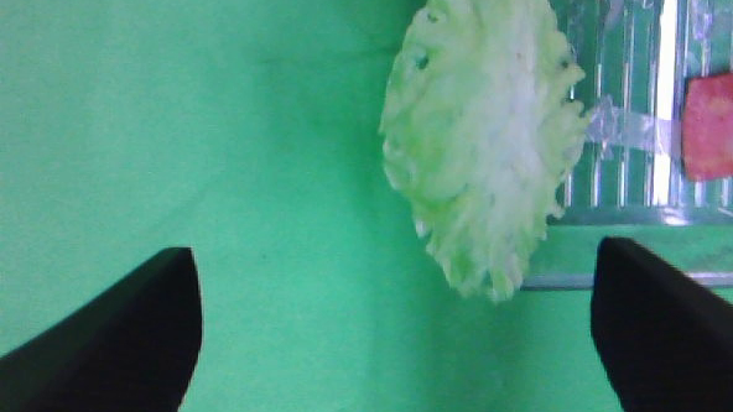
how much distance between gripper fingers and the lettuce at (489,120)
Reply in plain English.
It measures 80 millimeters.
